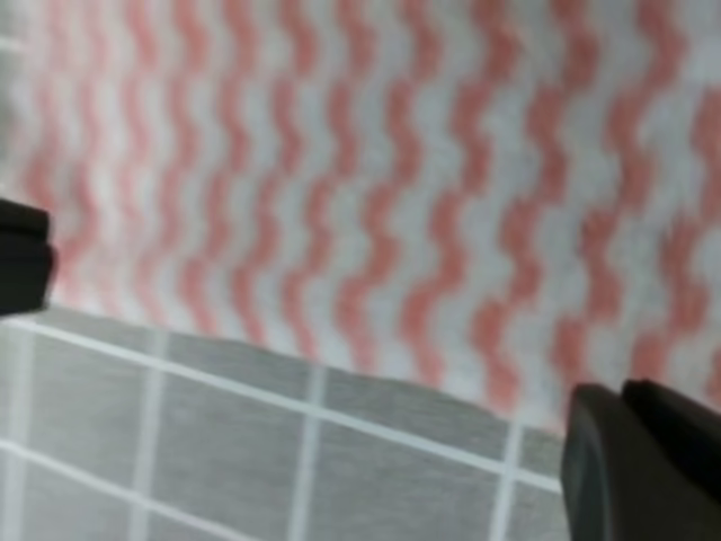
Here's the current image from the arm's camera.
In the actual world, the spot at x=471, y=248 is how far from the spot at x=199, y=331?
Options: 98 millimeters | 67 millimeters | 46 millimeters | 144 millimeters
67 millimeters
Estimate the true distance between the spot at x=553, y=438 and the spot at x=513, y=218.
Options: 47 millimeters | 29 millimeters
47 millimeters
farther from camera: the spot at x=471, y=248 or the spot at x=119, y=460?
Options: the spot at x=119, y=460 | the spot at x=471, y=248
the spot at x=119, y=460
What's the z-distance of the spot at x=330, y=56 from the camera?
Options: 70 millimeters | 32 millimeters | 334 millimeters | 153 millimeters
153 millimeters
Depth reading at the spot at x=395, y=142?
Options: 209 millimeters | 295 millimeters | 148 millimeters | 105 millimeters
148 millimeters
